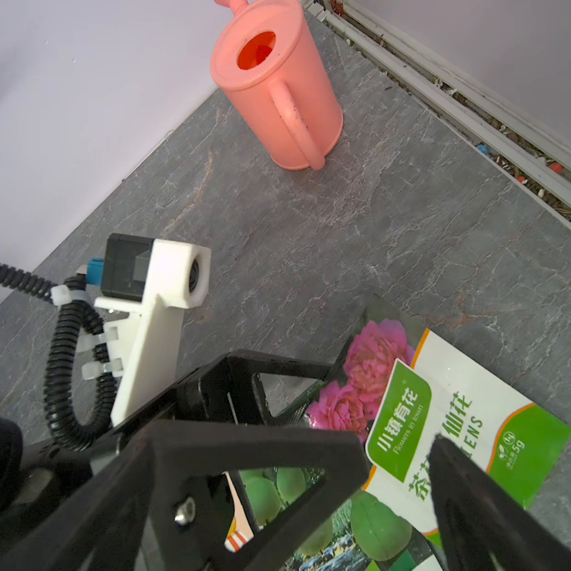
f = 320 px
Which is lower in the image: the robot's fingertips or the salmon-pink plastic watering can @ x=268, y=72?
the robot's fingertips
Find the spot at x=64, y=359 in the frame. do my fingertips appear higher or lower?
lower
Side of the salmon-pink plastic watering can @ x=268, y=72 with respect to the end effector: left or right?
left
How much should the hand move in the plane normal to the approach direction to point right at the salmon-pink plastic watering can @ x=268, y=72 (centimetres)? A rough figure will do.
2 to the left, then 11 up
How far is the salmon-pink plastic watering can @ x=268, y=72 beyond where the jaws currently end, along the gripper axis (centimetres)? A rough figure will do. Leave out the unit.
24
